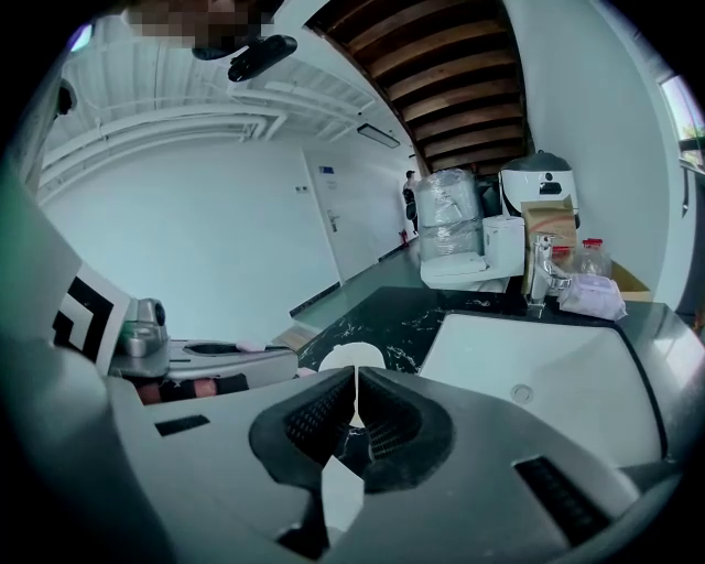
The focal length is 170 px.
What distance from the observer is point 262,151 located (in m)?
1.627

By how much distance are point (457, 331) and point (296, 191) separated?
2424 mm

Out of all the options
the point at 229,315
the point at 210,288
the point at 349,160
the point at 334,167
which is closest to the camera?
the point at 210,288

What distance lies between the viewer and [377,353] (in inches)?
8.56

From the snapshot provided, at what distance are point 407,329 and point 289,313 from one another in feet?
6.487

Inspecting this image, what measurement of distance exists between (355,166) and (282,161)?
1.553 meters

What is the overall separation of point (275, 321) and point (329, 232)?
1504 millimetres

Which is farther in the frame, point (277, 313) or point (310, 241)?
point (310, 241)

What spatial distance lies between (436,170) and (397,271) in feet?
5.473

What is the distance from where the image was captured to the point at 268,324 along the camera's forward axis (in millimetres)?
1862

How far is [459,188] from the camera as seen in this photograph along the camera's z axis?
3.687 ft

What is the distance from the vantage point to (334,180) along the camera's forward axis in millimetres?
2518

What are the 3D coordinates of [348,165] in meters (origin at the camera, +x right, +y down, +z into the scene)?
(-0.123, -2.188, 2.738)

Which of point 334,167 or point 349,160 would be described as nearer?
point 334,167

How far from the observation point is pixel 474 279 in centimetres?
91.2

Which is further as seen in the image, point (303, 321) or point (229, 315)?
point (303, 321)

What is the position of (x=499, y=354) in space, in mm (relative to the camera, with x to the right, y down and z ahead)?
(277, 137, 245)

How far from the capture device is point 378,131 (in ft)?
7.595

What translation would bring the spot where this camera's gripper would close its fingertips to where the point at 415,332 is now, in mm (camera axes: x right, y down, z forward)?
(149, 63, 262)

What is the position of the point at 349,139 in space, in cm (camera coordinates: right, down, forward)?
(-10.9, -286.7, 272.0)

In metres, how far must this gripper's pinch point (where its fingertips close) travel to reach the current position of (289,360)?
0.049

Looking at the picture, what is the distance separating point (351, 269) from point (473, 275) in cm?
216.2

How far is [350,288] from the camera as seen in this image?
2544mm

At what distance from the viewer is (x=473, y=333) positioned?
0.320m

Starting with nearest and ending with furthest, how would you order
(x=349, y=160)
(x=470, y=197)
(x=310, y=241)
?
(x=470, y=197) → (x=310, y=241) → (x=349, y=160)

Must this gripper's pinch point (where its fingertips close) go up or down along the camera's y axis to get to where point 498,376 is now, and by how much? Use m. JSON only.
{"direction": "down", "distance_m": 0.105}

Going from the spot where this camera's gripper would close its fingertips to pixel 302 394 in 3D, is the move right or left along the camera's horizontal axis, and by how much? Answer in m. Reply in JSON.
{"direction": "left", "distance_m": 0.019}
